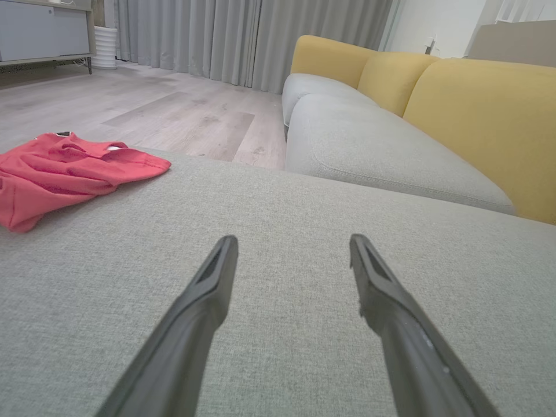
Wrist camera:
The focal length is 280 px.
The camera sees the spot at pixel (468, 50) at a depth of 5.2 feet.
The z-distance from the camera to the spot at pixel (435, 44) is 6.5 feet.
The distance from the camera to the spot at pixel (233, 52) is 11.0 feet.
